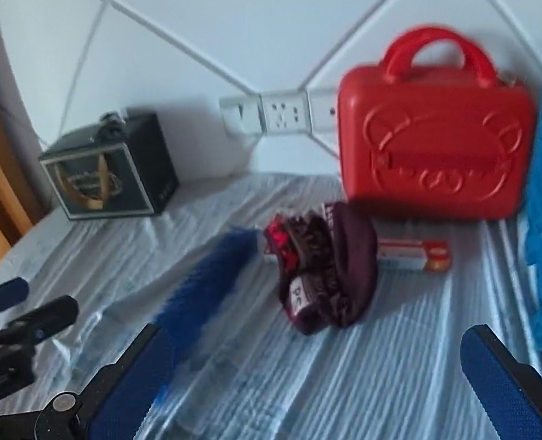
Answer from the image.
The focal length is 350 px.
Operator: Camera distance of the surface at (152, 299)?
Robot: Around 50.4 centimeters.
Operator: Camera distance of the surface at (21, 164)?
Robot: Around 77.5 centimeters.
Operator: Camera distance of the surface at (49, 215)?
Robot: Around 78.8 centimeters.
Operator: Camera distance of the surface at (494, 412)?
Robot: Around 7.3 centimeters.
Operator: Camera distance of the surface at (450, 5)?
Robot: Around 42.9 centimeters.
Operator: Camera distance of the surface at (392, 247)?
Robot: Around 46.9 centimeters.
